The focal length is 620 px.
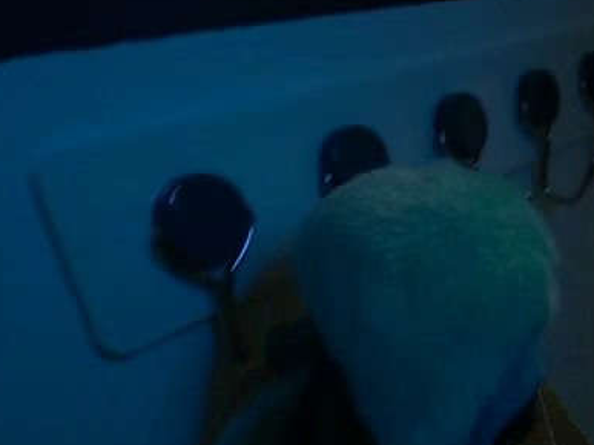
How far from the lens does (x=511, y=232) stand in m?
0.075

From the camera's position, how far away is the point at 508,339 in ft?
0.225

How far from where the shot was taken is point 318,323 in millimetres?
76

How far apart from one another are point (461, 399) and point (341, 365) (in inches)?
0.57

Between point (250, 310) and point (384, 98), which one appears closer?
point (250, 310)

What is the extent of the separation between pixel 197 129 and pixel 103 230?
0.082 feet

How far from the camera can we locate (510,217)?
77 millimetres

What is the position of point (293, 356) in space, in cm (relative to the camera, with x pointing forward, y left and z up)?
(8.1, 0.0, -1.8)

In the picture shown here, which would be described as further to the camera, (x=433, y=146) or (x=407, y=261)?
(x=433, y=146)

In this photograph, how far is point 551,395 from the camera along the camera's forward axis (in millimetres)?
75

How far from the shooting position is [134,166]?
112mm

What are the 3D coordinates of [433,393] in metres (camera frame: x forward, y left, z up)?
(0.066, -0.015, -0.019)

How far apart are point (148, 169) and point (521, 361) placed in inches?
2.86

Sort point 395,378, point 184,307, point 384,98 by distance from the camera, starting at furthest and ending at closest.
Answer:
1. point 384,98
2. point 184,307
3. point 395,378

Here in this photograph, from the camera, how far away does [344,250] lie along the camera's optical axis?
75 millimetres

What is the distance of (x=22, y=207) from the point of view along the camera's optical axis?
10.3cm

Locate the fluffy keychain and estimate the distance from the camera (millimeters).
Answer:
(425, 295), 68 millimeters

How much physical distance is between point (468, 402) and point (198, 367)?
4.9cm

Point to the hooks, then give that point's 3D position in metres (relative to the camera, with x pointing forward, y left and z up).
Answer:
(352,158), at (0.137, -0.012, 0.014)
